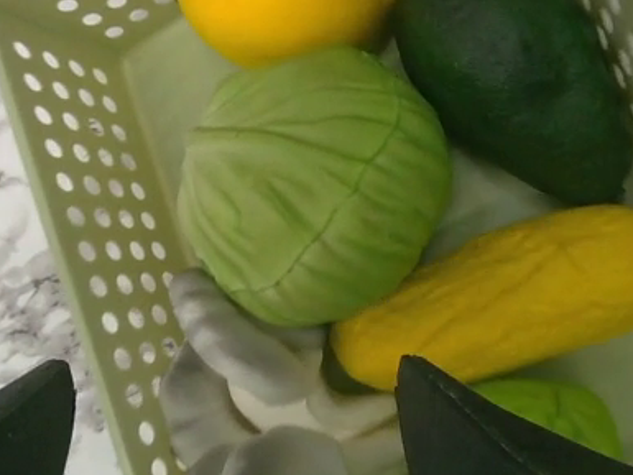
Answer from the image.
The actual distance between the surface at (229, 273) and the surface at (625, 36) is close to 5.5in.
The distance between the lens and the surface at (221, 295) is 9.1in.
The range from the camera to the surface at (143, 255) is 10.9in.
